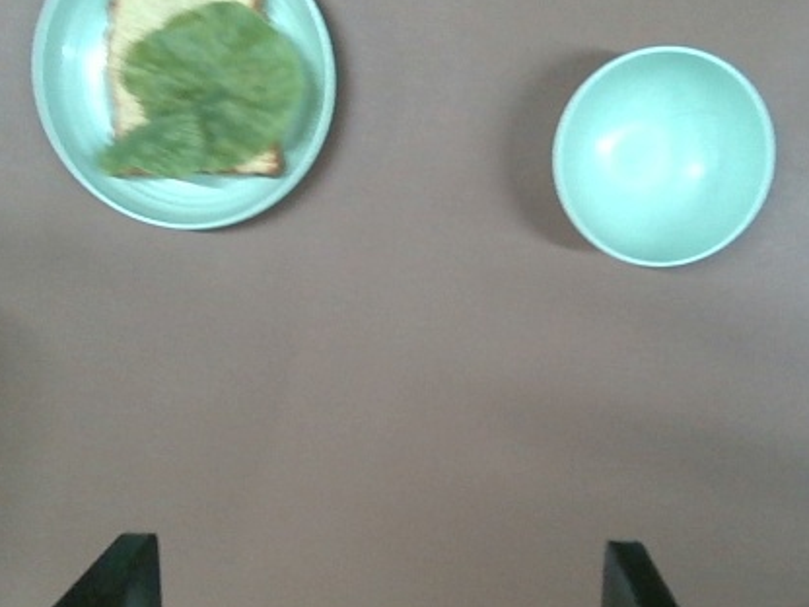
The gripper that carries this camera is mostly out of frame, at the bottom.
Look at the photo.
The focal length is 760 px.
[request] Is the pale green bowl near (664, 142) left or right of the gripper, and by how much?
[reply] Roughly 16.7 centimetres to the right for the pale green bowl near (664, 142).
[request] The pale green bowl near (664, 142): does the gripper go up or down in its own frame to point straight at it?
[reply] To aim directly at the pale green bowl near (664, 142), the end effector must shift, in its own frame, up.
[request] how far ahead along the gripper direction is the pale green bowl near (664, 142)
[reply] Approx. 35.6 centimetres.
